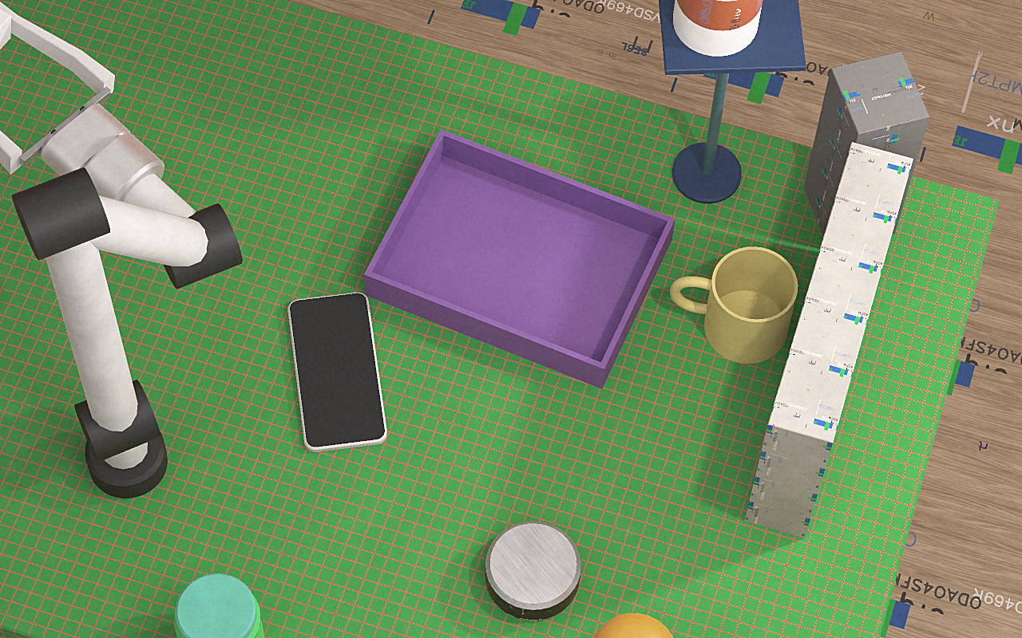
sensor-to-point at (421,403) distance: 2.48 m
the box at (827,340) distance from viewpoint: 2.29 m
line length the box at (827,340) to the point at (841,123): 0.24 m
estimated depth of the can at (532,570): 2.36 m
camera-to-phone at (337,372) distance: 2.48 m
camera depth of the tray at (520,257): 2.55 m
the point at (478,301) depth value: 2.53 m
